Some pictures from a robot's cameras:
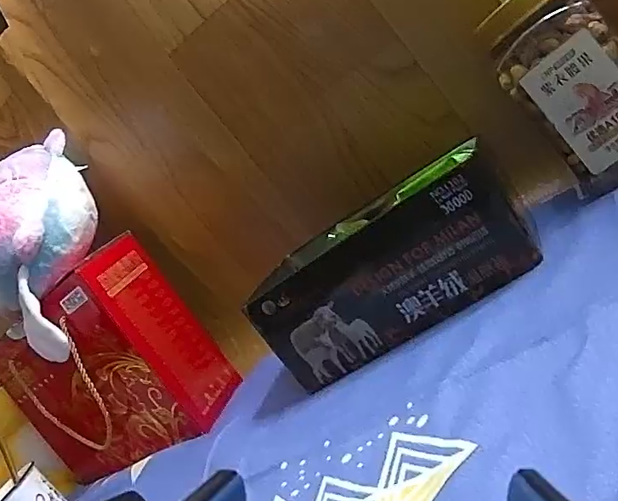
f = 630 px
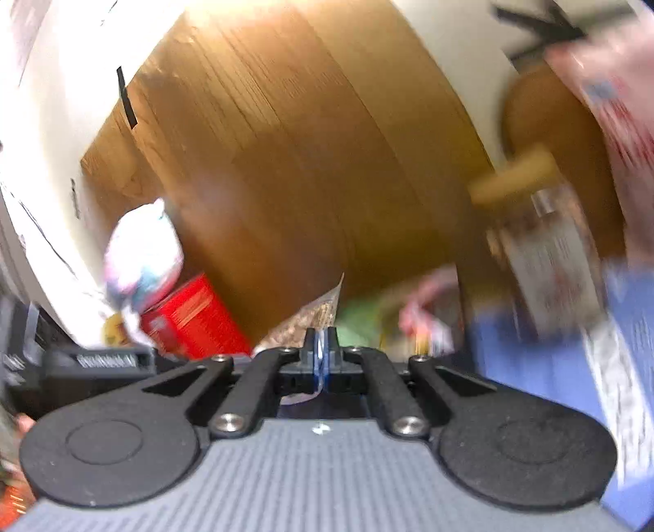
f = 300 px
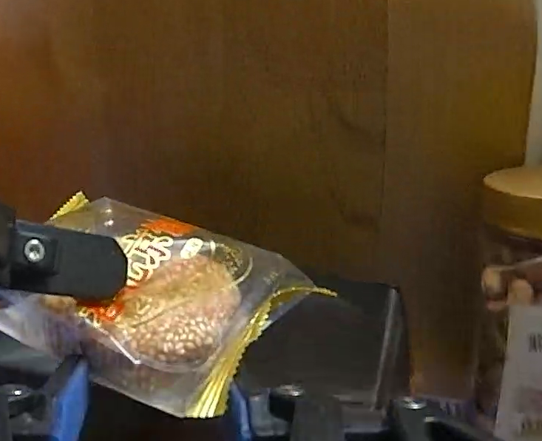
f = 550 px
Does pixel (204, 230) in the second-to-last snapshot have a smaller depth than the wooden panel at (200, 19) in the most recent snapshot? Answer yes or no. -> no
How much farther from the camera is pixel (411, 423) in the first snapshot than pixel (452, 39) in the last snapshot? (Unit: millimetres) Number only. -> 53
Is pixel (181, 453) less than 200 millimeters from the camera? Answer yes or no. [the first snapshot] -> no
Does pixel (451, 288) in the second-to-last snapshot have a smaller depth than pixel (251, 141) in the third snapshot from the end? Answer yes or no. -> yes
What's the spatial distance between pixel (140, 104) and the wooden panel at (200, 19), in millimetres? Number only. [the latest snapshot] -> 61
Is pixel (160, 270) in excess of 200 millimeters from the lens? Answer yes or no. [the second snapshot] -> yes
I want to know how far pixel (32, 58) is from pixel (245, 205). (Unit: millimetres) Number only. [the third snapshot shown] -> 158
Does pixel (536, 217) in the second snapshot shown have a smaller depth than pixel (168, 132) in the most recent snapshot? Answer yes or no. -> yes
